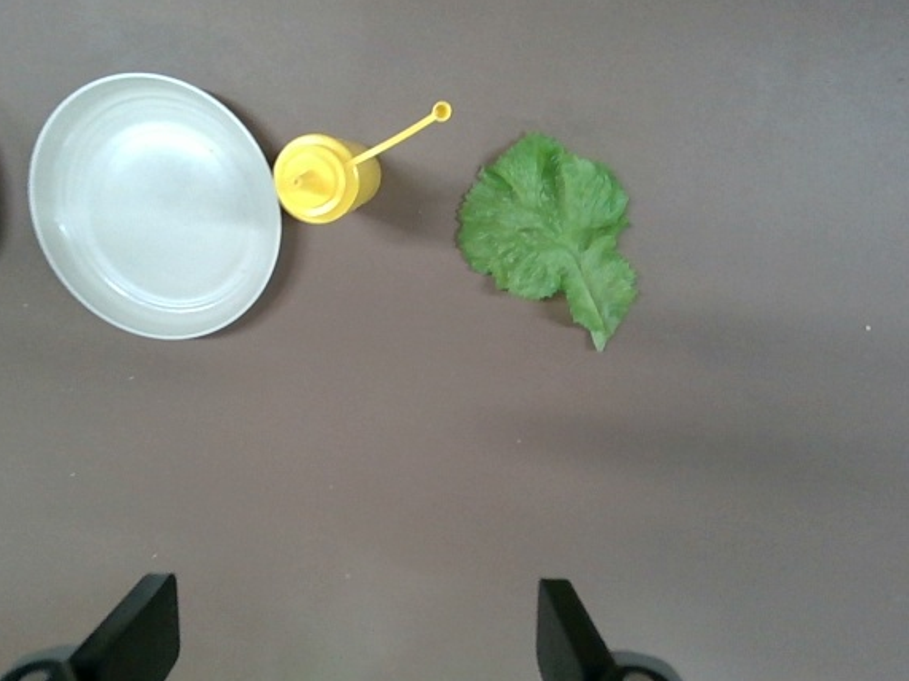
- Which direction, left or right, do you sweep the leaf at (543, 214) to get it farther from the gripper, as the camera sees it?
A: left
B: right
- B
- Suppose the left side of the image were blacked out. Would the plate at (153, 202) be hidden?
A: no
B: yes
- B
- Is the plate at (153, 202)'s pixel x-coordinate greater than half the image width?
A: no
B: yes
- A
